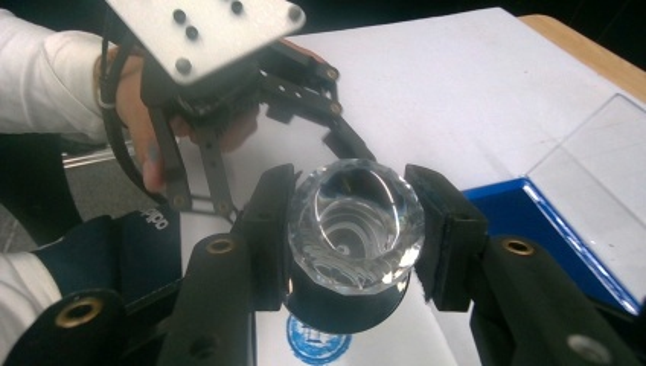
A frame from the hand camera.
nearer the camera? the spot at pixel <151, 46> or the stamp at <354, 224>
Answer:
stamp at <354, 224>
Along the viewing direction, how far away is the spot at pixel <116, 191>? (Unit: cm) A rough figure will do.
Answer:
111
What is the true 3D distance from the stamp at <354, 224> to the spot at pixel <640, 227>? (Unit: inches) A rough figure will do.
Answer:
12
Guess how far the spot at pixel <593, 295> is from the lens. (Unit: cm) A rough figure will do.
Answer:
21
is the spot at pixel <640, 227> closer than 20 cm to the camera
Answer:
no
